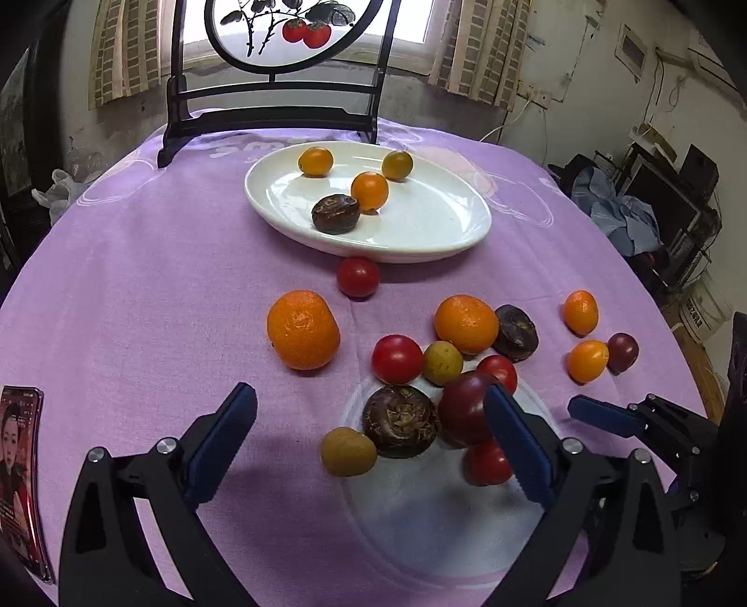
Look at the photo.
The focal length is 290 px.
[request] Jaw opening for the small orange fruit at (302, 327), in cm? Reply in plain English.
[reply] The small orange fruit at (302, 327) is roughly 3.6 cm across.
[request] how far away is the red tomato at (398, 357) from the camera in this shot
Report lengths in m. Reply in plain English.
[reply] The z-distance from the camera to the red tomato at (398, 357) is 0.160 m.
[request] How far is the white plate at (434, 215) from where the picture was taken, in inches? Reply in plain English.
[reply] The z-distance from the camera to the white plate at (434, 215) is 11.9 in.
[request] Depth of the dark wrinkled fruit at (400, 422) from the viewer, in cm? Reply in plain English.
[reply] From where the picture was taken, the dark wrinkled fruit at (400, 422) is about 13.7 cm away.
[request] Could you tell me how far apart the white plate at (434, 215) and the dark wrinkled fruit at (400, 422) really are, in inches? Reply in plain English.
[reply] The dark wrinkled fruit at (400, 422) lies at a distance from the white plate at (434, 215) of about 9.3 in.
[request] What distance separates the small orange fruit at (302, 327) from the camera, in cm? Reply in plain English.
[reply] In camera coordinates, the small orange fruit at (302, 327) has a depth of 14.5 cm.
